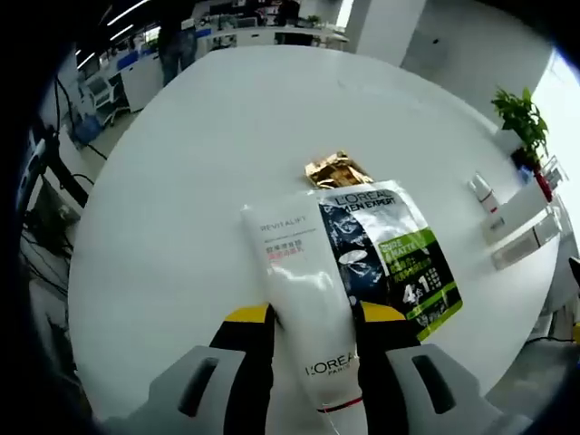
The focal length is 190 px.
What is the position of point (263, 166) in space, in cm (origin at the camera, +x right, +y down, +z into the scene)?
(-4.6, -5.8, 18.5)

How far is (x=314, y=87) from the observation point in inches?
12.00

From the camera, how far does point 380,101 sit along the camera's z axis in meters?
0.325

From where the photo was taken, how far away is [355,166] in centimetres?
20.1

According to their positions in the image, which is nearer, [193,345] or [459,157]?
[193,345]

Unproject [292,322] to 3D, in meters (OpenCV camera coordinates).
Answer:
(-0.011, 0.065, 0.114)

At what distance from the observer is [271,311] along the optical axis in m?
0.100

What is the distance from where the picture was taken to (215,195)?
0.530 feet

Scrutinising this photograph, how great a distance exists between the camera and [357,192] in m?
0.178

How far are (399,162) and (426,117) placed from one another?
26.6 centimetres

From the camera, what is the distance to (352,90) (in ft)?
1.079

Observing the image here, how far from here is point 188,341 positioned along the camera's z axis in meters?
0.100

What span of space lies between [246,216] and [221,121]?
165 millimetres

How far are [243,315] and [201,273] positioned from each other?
0.207 ft

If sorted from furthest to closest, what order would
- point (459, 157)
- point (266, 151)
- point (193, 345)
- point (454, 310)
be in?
point (459, 157) → point (266, 151) → point (454, 310) → point (193, 345)

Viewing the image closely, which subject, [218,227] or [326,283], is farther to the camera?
[218,227]

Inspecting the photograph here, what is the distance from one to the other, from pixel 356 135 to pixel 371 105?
13.4cm

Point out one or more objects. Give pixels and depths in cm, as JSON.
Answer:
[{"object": "round white table", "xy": [181, 181], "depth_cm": 16.3}, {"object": "gold sachet", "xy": [335, 169], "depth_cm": 19.1}]
